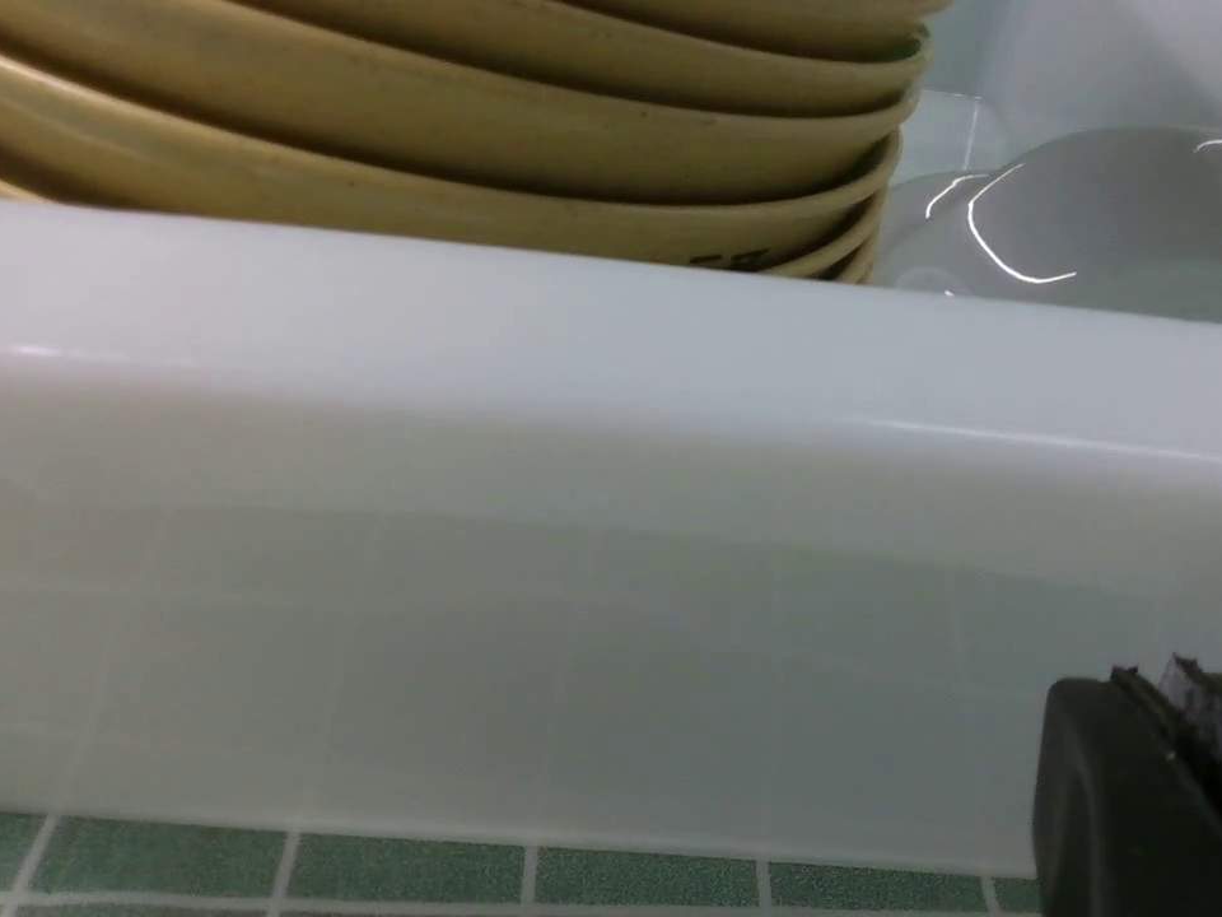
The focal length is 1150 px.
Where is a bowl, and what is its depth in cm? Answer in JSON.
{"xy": [322, 91], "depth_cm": 14.6}
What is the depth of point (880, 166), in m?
0.206
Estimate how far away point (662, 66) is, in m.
0.157
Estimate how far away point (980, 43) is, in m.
0.567
